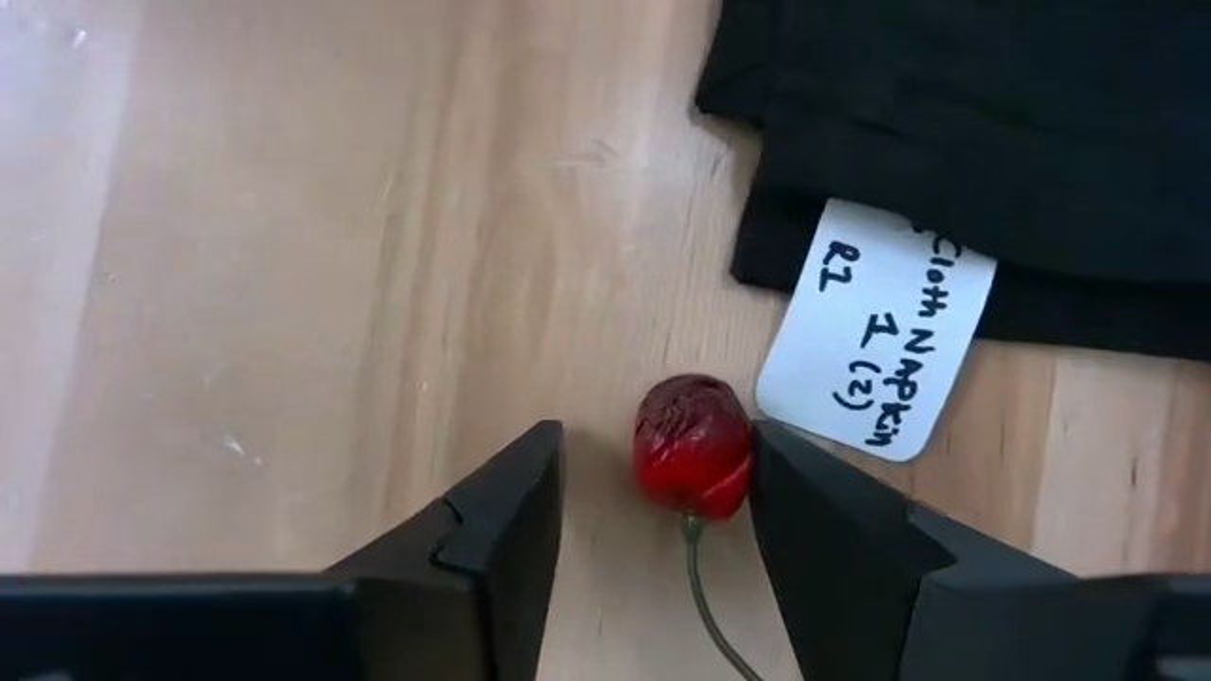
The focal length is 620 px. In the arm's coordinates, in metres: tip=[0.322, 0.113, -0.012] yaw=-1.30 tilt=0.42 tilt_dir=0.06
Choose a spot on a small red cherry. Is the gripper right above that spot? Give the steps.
Small red cherry: pixel (691, 441)
Spot straight below the gripper: (666, 452)
Error right in the picture ≈ 0.002 m
Error up in the picture ≈ 0.004 m
Picture right, in the arm's axes = (cos(yaw), sin(yaw)) = (cos(-1.30), sin(-1.30)) = (0.267, -0.964)
Picture up, in the arm's axes = (-sin(yaw), cos(yaw)) = (0.964, 0.267)
Move = error right × picture right + error up × picture up = 0.002 × (0.267, -0.964) + 0.004 × (0.964, 0.267) = (0.004, -0.001) m
Target = tip + move = (0.322, 0.113) + (0.004, -0.001) = (0.326, 0.112) m
Length of the move = √(0.004² + (-0.001)²) = 0.004 m
Lined up (within 0.02 m)? 0.004 < 0.02, so yes
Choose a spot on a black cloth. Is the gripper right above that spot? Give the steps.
Black cloth: pixel (984, 131)
Spot straight below the gripper: (666, 452)
Error right in the picture ≈ 0.059 m
Error up in the picture ≈ 0.058 m
Picture right, in the arm's axes = (cos(yaw), sin(yaw)) = (cos(-1.30), sin(-1.30)) = (0.267, -0.964)
Picture up, in the arm's axes = (-sin(yaw), cos(yaw)) = (0.964, 0.267)
Move = error right × picture right + error up × picture up = 0.059 × (0.267, -0.964) + 0.058 × (0.964, 0.267) = (0.072, -0.041) m
Target = tip + move = (0.322, 0.113) + (0.072, -0.041) = (0.394, 0.072) m
Length of the move = √(0.072² + (-0.041)²) = 0.083 m
Lined up (within 0.02 m)? 0.083 ≥ 0.02, so no
